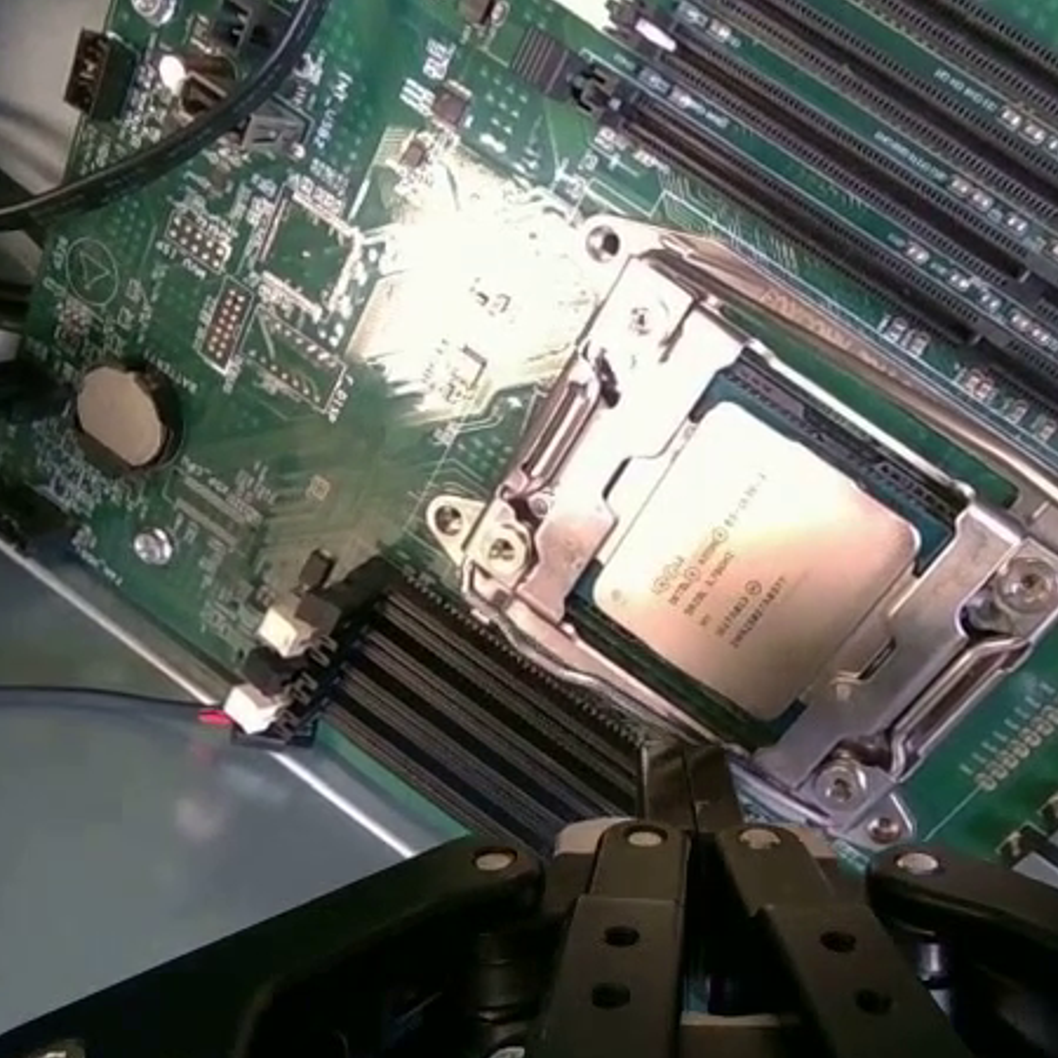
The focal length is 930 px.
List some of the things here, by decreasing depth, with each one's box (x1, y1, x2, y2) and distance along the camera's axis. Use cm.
black memory slot: [294, 562, 642, 851], 17.8 cm
white plastic connector: [223, 684, 287, 734], 17.3 cm
white plastic connector: [256, 602, 317, 658], 16.4 cm

